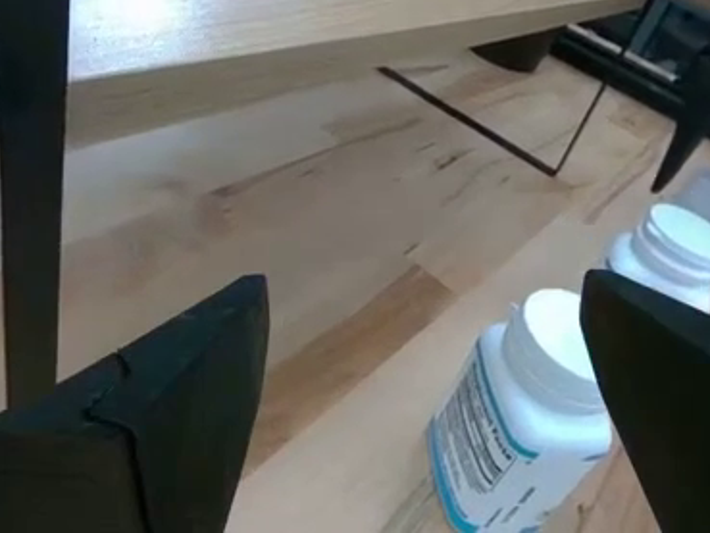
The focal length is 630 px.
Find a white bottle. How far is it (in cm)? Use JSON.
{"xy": [676, 254], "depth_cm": 26.8}
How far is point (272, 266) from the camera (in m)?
0.303
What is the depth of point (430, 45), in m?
0.193
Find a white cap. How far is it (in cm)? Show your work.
Location: (543, 339)
Opposite edges: (534, 294), (559, 408)
Size in the image = sqrt((559 - 534)^2 + (408 - 294)^2) = 117 px
True size ≈ 3.6 cm
Distance = focal length * true size / size in the image = 630 * 3.6 / 117 = 19.4 cm
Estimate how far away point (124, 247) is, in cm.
28.3
